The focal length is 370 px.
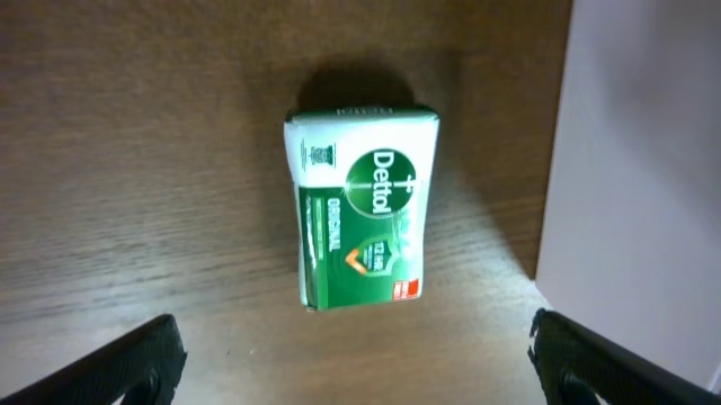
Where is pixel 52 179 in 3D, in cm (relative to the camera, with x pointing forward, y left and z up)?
(15.2, 13.0, 1.0)

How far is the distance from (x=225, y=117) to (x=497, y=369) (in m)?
0.226

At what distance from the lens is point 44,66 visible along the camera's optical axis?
0.437 feet

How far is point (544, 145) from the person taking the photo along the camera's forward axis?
0.171 m

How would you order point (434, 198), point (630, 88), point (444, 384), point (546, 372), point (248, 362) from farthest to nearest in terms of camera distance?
point (444, 384) → point (248, 362) → point (434, 198) → point (630, 88) → point (546, 372)

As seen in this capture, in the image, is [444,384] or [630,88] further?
[444,384]

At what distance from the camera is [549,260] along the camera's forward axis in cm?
19.3

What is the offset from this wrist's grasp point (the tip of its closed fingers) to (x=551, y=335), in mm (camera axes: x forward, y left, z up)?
(-9, -46, 2)

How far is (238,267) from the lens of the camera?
0.182 metres

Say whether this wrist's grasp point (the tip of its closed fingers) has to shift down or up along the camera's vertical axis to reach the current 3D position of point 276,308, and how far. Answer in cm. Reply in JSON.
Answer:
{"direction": "down", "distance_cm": 2.3}

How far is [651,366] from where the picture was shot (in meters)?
0.065

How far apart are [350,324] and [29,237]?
159mm

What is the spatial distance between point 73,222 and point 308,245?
0.108 m

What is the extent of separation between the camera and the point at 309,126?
0.128 meters

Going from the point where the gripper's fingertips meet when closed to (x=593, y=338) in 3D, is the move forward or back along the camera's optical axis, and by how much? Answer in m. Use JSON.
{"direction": "back", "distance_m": 0.020}

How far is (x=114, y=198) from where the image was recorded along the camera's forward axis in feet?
0.520

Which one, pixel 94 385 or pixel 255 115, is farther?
pixel 255 115

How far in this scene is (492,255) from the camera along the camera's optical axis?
197 mm

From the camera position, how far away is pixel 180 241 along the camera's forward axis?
6.76 inches

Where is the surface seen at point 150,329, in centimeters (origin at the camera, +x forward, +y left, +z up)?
(8.2, 4.8, -2.9)

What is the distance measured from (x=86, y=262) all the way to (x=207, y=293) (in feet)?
0.186

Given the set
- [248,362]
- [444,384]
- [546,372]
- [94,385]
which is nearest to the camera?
[94,385]

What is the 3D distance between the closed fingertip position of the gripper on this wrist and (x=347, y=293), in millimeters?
67

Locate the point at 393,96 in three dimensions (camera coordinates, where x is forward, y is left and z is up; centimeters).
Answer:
(15.3, -1.3, 4.5)

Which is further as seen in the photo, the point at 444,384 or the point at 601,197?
the point at 444,384

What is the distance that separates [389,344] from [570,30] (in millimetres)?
185

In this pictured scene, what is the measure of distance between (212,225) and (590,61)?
17.7 cm
